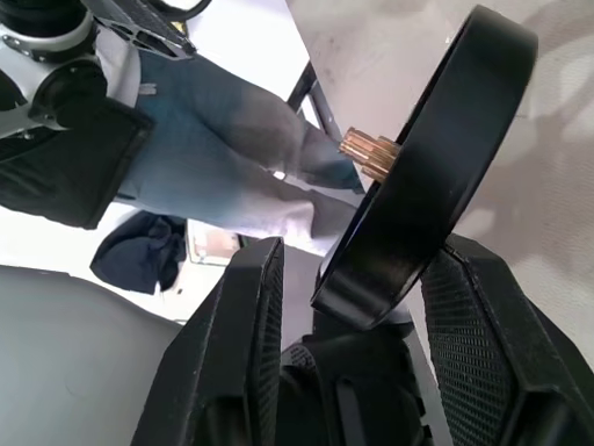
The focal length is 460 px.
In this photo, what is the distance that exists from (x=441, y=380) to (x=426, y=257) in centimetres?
2.6

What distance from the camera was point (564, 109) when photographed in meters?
0.13

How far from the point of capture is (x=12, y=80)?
0.30 meters

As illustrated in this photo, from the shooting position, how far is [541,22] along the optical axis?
0.457 feet

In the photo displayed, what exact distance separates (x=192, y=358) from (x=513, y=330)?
0.05 meters

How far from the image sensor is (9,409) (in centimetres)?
20.0

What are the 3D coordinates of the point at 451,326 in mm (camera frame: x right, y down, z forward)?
(27, 18, 80)

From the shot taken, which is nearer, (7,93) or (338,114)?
(338,114)

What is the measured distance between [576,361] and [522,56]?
5.4 centimetres

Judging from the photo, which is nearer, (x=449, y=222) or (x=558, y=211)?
(x=449, y=222)

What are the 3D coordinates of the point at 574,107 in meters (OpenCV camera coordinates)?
(0.079, -0.033, 0.126)

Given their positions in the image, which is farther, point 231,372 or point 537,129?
point 537,129

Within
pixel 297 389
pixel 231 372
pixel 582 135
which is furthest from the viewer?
pixel 297 389

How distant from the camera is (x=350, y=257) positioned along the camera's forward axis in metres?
0.08

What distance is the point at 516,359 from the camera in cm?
6.1

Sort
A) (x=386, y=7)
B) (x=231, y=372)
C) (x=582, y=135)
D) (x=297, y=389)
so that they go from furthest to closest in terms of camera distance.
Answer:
(x=297, y=389) > (x=386, y=7) > (x=582, y=135) > (x=231, y=372)

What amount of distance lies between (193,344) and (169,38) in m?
0.11

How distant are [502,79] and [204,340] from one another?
0.07 m

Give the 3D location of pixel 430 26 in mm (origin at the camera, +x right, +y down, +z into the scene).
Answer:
(55, -81, 184)

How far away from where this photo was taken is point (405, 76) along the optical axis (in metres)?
0.19

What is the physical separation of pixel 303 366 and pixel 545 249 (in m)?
0.20

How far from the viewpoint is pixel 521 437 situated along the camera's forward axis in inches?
2.41

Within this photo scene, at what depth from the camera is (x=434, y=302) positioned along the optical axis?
9.1 cm
